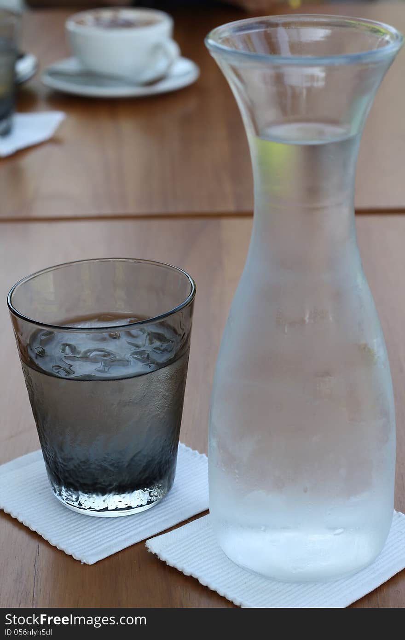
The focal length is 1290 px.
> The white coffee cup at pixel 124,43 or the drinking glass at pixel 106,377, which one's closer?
the drinking glass
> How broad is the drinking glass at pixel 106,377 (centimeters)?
about 7.0 centimeters
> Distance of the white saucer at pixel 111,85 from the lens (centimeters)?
about 134.7 centimeters
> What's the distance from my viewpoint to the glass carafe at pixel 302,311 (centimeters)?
about 50.0 centimeters
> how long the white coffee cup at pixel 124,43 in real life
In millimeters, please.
about 118 millimeters
